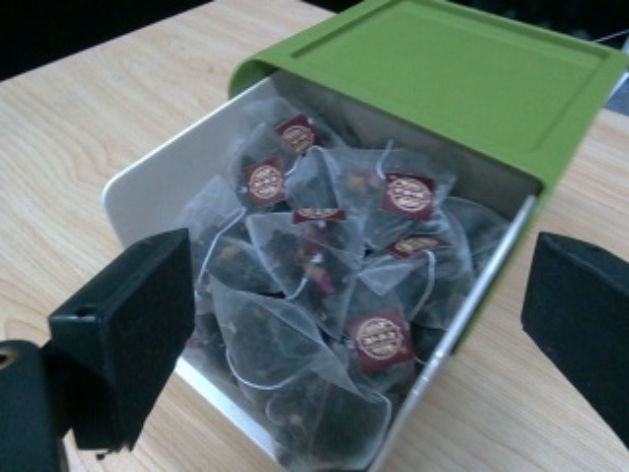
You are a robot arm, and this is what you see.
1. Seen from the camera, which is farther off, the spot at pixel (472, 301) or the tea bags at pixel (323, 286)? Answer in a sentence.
Seen from the camera, of the spot at pixel (472, 301) and the tea bags at pixel (323, 286) the further one is the tea bags at pixel (323, 286).
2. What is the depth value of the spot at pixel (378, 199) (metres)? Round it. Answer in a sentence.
The spot at pixel (378, 199) appears at a camera distance of 0.17 metres.
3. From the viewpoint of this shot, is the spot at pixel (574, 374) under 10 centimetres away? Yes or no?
yes
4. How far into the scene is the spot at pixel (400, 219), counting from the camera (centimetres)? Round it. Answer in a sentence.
The distance between the lens and the spot at pixel (400, 219) is 16 centimetres.
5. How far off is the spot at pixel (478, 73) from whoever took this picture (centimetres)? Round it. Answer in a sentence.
The camera sees the spot at pixel (478, 73) at a depth of 20 centimetres.
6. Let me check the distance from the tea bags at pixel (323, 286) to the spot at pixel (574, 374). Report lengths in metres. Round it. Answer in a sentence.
The tea bags at pixel (323, 286) and the spot at pixel (574, 374) are 0.09 metres apart.
